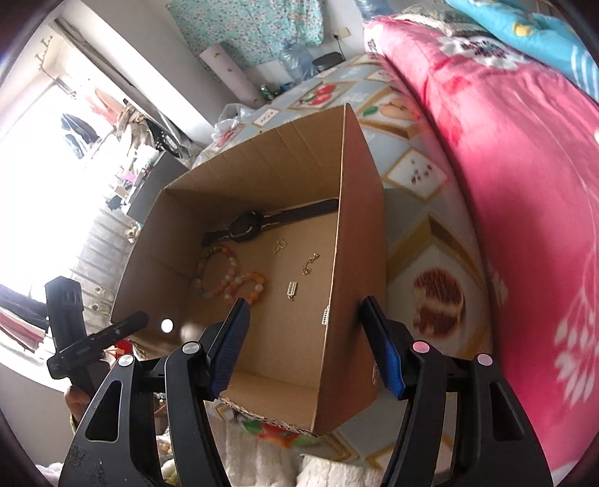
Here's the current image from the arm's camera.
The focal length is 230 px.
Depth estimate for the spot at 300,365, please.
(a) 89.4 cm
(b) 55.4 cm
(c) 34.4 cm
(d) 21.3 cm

(d) 21.3 cm

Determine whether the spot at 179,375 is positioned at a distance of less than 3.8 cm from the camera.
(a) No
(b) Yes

(a) No

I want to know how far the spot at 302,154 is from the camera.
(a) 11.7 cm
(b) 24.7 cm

(b) 24.7 cm

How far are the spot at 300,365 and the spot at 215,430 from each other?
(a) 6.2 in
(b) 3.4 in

(a) 6.2 in

